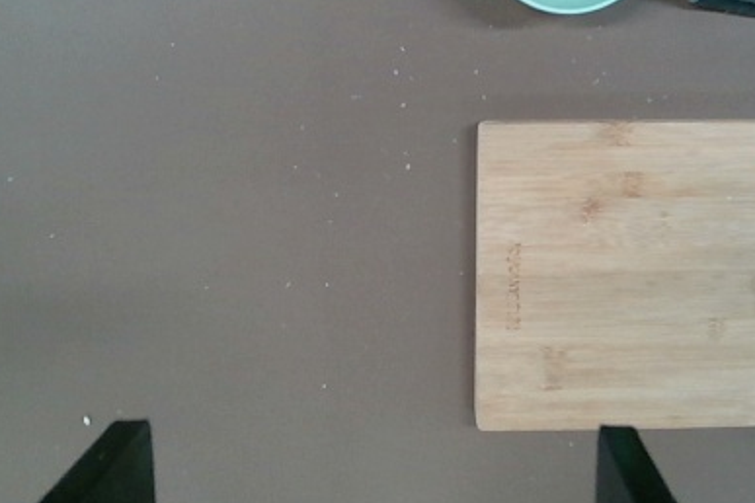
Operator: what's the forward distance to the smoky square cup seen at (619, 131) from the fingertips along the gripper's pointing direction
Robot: No smoky square cup in view, so I can't say.
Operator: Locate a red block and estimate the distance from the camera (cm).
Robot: I can't tell, because I don't see any red block.
Operator: How far is the cutting board seen at (701, 271) from me, looking through this camera?
Robot: Approximately 55.0 cm.
